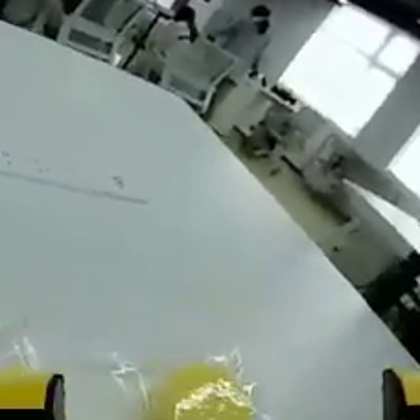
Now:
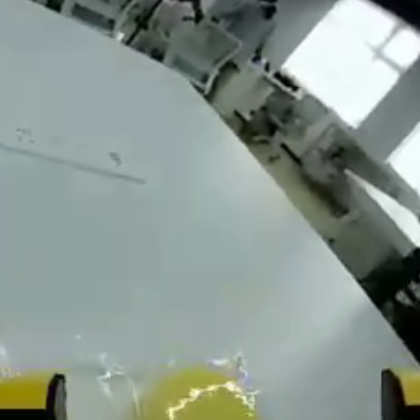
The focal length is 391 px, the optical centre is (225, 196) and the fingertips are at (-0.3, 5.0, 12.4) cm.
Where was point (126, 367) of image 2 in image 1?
[136, 363]
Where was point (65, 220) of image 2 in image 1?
[76, 238]
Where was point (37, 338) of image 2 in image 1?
[60, 338]
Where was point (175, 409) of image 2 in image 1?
[179, 404]
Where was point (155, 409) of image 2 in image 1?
[162, 402]
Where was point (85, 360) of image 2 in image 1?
[100, 357]
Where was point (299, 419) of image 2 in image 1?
[294, 408]
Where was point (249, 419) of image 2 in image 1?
[245, 409]
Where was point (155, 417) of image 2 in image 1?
[162, 408]
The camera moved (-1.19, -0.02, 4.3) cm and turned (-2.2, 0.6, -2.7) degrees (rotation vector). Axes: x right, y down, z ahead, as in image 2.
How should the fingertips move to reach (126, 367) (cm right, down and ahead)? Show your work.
Match in image 1: (136, 363)
Lens distortion: noticeable, but triangulation still works here
With the camera's turn undone = (136, 363) rotated by (2.2, -0.6, 2.7) degrees = (126, 342)
Shift in y = 342 - 367 = -25 px
Pixels from centre = 342 - 196 = 146 px
Depth = (focal length * move down - pixels from centre * move ahead) / shift = (391 * (-0.02) - 146 * 4.3) / (-25) = (-7.82 - 627.8) / (-25) = -635.62 / (-25) = 25.4 cm
Right of the camera ~ -7.1 cm
Down from the camera ~ 12.2 cm
From the fingertips = (right, down, depth) - fingertips = (-7.1, 12.2, 25.4) - (-0.3, 5.0, 12.4) = (-6.8, 7.2, 13.0) cm
Would the fingertips close on that exact spot? no
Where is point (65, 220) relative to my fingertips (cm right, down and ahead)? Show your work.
Match in image 1: (76, 238)
Lens distortion: too large to triangulate
Estimated depth ~ 33.0 cm
Right of the camera ~ -14.4 cm
Down from the camera ~ 2.1 cm
From the fingertips = (right, down, depth) - fingertips = (-14.4, 2.1, 33.0) - (-0.3, 5.0, 12.4) = (-14.1, -2.9, 20.6) cm
Would the fingertips close on that exact spot? no
